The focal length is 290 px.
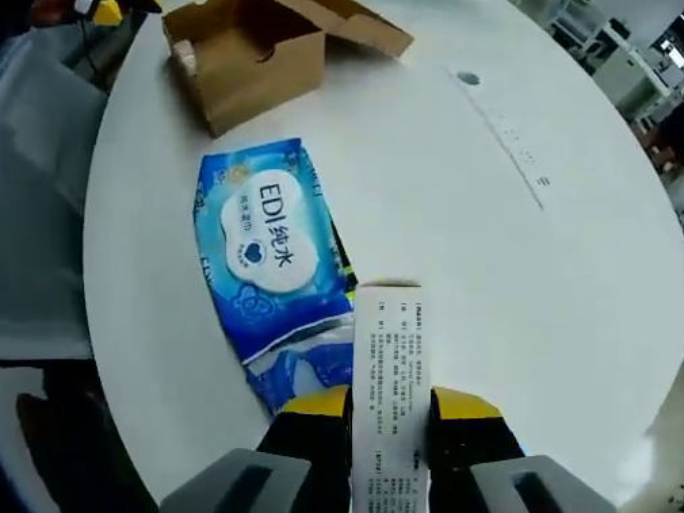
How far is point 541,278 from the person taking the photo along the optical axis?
10.69 inches

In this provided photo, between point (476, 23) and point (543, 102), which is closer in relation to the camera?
point (543, 102)

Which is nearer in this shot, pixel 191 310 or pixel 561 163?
pixel 191 310

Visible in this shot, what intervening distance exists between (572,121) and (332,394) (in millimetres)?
619

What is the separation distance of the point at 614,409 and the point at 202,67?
796mm

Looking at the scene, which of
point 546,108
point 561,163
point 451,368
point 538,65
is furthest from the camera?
point 538,65

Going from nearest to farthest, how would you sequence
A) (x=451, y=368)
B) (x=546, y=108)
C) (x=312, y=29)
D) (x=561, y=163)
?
(x=451, y=368) < (x=312, y=29) < (x=561, y=163) < (x=546, y=108)

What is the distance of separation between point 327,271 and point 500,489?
7.59 inches

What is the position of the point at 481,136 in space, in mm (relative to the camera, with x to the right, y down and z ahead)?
(182, -165, 329)

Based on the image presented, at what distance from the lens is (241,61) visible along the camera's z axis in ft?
0.742

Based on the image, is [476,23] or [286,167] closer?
[286,167]

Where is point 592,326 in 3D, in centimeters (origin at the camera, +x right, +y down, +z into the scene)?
(31.6, 9.5, 25.6)

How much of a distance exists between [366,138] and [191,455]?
381 millimetres

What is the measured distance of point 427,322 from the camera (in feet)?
0.312

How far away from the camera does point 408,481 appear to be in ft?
0.251

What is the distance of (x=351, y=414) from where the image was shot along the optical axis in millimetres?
89

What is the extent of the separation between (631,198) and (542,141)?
267mm

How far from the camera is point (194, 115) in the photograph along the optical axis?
1.008 ft

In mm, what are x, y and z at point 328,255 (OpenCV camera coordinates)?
(-11, -1, 228)

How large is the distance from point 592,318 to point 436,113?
34.9cm

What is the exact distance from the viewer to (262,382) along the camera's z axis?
18.8cm

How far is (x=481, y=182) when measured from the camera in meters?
0.304

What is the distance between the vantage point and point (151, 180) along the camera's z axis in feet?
0.905
